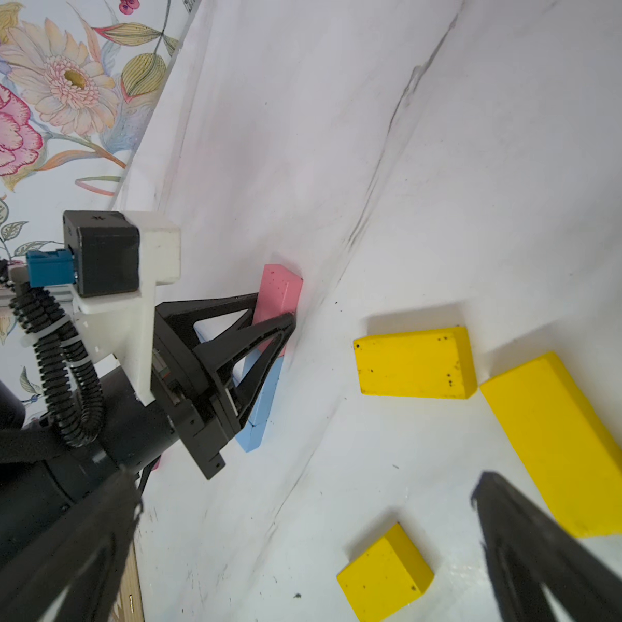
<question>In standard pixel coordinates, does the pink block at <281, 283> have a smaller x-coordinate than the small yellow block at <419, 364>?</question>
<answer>Yes</answer>
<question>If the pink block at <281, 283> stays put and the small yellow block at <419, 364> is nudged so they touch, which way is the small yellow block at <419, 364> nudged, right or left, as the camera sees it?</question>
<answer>Left</answer>
